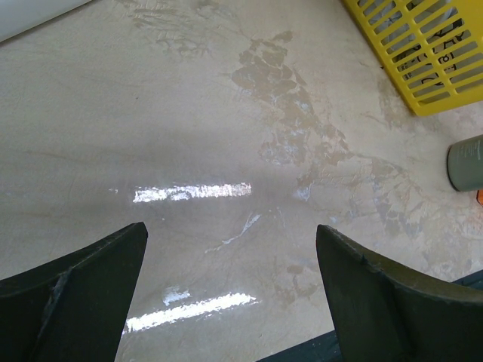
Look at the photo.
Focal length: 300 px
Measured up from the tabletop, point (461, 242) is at 0 mm.
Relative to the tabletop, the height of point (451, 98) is 61 mm.
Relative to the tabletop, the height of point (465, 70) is 88 mm.
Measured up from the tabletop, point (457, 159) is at 18 mm.
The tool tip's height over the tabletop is 106 mm.
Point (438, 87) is 52 mm above the tabletop.
